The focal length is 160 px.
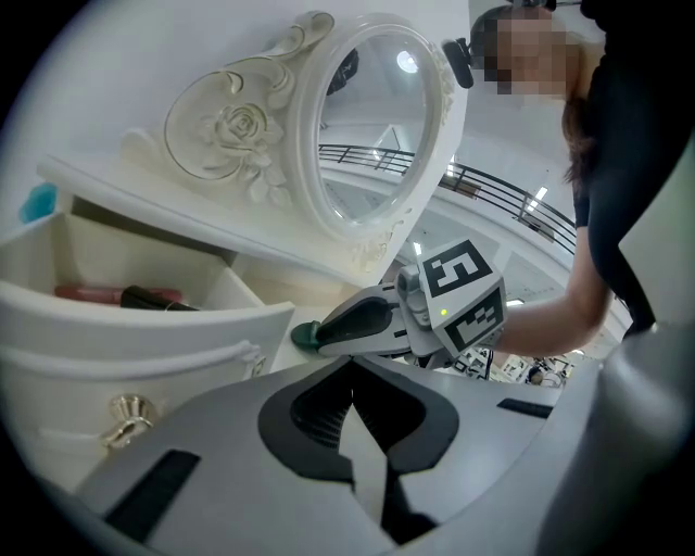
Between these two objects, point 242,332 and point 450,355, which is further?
point 450,355

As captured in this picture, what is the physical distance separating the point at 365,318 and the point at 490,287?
5.31 inches

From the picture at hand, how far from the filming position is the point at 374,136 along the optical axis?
372.1 cm

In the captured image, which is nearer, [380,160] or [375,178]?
[375,178]

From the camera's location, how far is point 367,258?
55.2cm

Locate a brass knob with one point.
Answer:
(128, 413)

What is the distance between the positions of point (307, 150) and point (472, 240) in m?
0.25

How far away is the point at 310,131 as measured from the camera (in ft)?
0.63

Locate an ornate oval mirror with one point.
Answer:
[374, 142]

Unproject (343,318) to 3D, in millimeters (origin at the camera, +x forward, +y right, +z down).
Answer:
(190, -5, 49)

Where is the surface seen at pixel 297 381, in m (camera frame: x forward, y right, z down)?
(0.072, -0.025, 0.052)

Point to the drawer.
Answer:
(130, 325)

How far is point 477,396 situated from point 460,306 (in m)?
0.07

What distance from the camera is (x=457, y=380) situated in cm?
6.1

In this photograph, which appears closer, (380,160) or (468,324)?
(468,324)

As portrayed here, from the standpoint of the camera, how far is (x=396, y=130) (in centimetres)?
340.2

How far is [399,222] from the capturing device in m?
0.57

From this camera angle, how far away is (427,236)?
376.9cm

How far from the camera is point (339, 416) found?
0.09m

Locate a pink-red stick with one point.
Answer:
(98, 292)

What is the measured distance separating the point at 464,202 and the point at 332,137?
4.72 m
